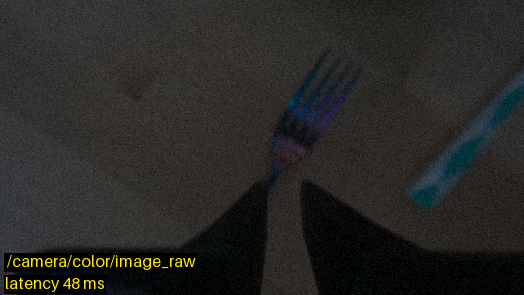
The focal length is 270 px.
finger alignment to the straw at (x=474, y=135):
99 millimeters to the right and 14 millimeters up
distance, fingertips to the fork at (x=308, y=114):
48 millimeters
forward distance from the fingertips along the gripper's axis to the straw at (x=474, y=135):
33 millimeters
